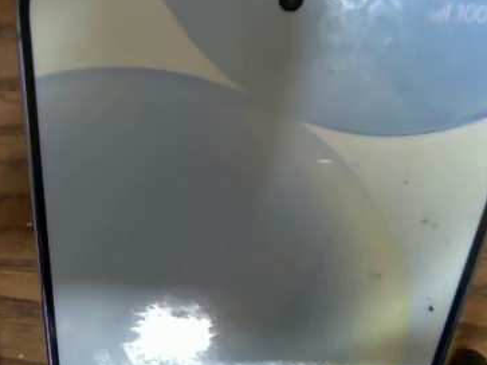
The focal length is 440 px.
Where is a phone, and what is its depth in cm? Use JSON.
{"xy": [277, 134], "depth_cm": 7.3}
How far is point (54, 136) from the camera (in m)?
0.073
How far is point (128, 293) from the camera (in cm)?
8.5
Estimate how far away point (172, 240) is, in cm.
8.0
